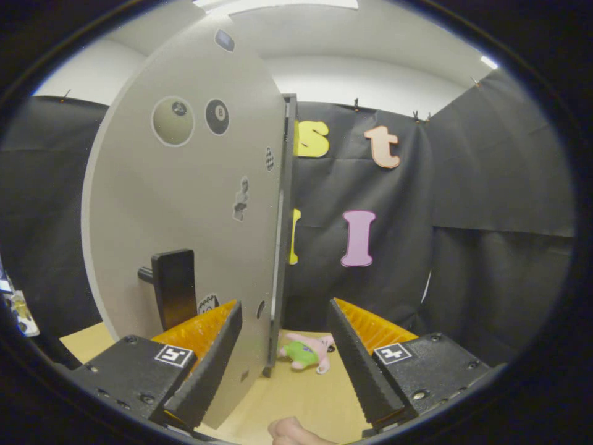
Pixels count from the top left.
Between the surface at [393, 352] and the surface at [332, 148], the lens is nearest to the surface at [393, 352].
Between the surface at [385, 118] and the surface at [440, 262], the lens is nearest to the surface at [440, 262].
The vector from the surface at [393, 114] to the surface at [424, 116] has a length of twenty centimetres.
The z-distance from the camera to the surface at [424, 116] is seventy-five centimetres.
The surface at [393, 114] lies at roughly eighty centimetres from the camera.
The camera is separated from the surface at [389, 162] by eighty-two centimetres.
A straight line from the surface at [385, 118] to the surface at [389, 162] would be thirty centimetres long.
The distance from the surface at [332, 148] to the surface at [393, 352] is ninety-four centimetres.
